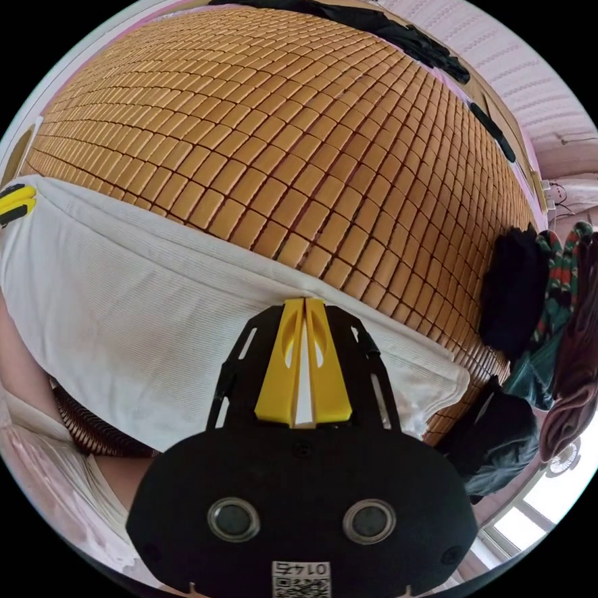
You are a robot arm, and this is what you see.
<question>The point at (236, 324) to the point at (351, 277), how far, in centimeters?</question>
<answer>12.4 cm</answer>
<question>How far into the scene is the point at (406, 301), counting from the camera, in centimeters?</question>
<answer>21.0 cm</answer>
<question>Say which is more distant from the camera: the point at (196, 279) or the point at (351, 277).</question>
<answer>the point at (351, 277)</answer>
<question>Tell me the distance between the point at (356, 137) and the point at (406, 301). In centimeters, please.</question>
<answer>21.8 cm</answer>
